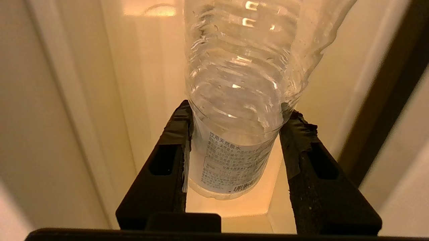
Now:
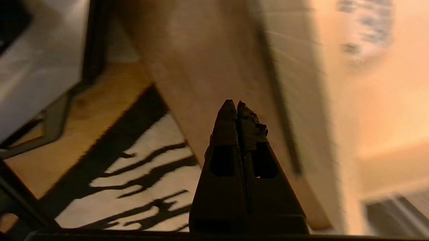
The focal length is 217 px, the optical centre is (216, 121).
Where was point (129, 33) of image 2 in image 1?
out of view
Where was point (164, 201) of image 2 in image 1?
out of view
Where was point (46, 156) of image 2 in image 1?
out of view
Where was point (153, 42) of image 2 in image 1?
out of view
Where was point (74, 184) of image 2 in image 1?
out of view
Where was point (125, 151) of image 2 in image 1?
out of view
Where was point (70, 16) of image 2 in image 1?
out of view
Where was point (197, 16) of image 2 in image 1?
out of view
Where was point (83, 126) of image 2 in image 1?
out of view
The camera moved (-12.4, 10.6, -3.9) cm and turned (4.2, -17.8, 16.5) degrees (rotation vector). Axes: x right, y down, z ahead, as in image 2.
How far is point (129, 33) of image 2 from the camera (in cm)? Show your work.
Same point in image 1: out of view, so can't triangulate
Depth by eye: about 52.1 cm
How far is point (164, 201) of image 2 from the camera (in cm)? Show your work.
Same point in image 1: out of view, so can't triangulate
Depth by eye: about 74.2 cm
